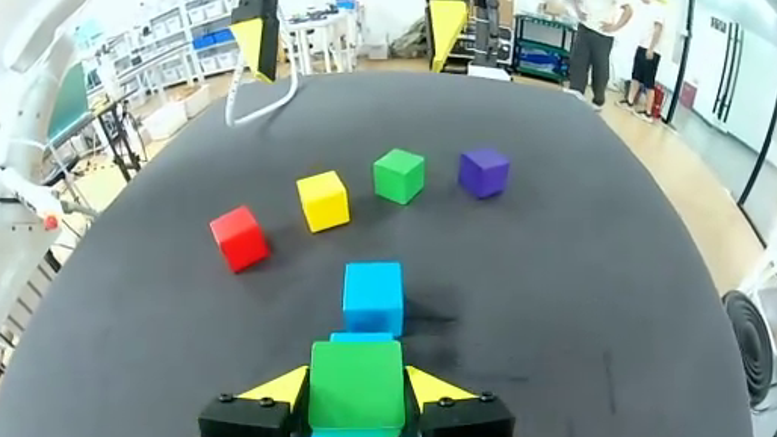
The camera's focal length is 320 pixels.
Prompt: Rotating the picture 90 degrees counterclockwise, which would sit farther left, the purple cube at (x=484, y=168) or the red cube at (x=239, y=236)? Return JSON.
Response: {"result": "the purple cube"}

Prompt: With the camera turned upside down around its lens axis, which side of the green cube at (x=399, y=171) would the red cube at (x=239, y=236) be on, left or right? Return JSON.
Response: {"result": "right"}

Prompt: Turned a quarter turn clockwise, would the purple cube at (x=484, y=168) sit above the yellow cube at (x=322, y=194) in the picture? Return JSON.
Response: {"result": "no"}

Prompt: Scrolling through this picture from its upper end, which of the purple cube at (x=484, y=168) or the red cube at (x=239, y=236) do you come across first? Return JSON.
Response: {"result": "the purple cube"}

